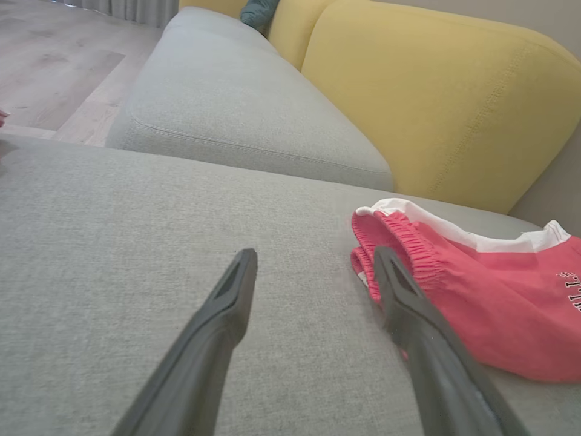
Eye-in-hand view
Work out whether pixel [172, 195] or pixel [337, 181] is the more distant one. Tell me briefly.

Pixel [337, 181] is further away.

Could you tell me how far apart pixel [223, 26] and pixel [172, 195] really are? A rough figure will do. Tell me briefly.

I'd say 1.69 m.

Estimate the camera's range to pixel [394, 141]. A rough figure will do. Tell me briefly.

Roughly 0.73 m from the viewpoint.

